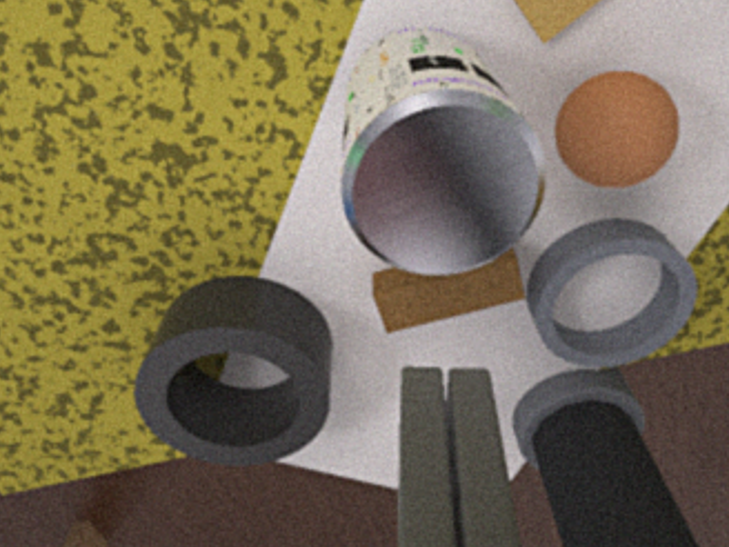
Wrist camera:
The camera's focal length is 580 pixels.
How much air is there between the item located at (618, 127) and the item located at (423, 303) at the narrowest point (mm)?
57
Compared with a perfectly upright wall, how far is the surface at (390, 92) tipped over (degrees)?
0
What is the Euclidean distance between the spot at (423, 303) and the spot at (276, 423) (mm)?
123
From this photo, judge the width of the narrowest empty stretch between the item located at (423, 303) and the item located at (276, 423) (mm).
38
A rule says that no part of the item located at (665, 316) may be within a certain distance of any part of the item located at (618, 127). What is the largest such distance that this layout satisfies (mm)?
40
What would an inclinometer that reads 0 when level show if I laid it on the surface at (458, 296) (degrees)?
0
